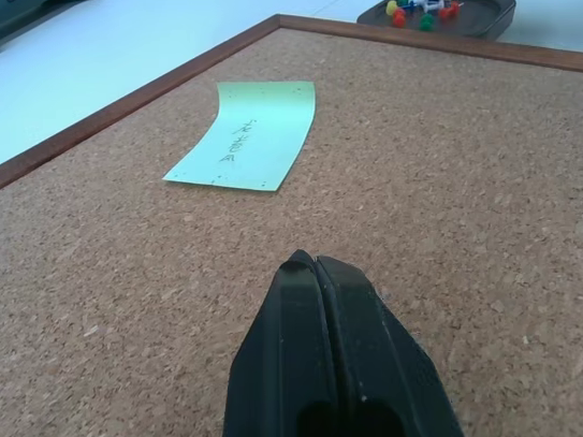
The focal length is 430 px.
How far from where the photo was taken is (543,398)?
0.10 m

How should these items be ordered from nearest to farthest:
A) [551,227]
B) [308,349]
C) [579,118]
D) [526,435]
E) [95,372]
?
[308,349], [526,435], [95,372], [551,227], [579,118]

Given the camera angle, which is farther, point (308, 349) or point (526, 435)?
point (526, 435)

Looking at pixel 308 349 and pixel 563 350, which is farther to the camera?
pixel 563 350

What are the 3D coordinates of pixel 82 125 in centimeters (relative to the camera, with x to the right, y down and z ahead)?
(-11.3, -5.0, 22.4)

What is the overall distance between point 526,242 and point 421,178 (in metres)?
0.04

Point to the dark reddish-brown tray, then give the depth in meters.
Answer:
(441, 13), 0.282 meters

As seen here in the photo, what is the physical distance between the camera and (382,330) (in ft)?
0.23

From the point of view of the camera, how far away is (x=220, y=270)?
0.457 ft

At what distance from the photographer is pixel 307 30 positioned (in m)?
0.29

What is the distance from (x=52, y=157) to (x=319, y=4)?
10.61 inches

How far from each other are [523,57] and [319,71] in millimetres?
106

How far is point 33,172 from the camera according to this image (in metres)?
0.20

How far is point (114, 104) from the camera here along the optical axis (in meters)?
0.24

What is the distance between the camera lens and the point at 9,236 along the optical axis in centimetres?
16.5

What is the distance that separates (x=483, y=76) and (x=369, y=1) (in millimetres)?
189

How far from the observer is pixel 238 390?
63 mm

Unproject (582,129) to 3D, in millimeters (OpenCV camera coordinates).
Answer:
(118, -36, 174)
